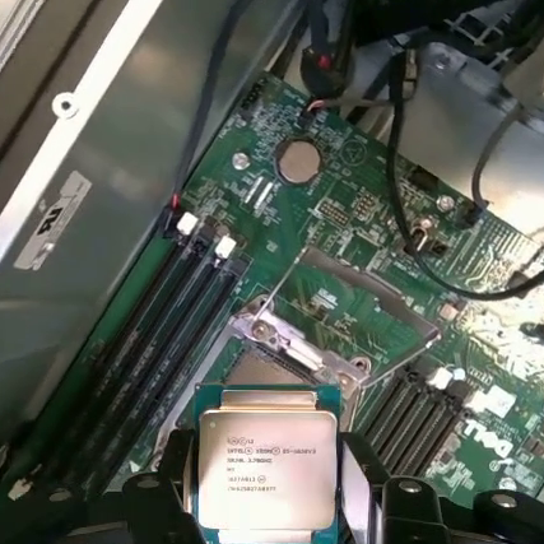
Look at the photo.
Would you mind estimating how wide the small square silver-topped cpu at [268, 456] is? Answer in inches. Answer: approximately 1.5 in
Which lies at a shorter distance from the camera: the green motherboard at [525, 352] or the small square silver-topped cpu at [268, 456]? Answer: the small square silver-topped cpu
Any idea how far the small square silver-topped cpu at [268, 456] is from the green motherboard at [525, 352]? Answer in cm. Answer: approximately 17.0 cm
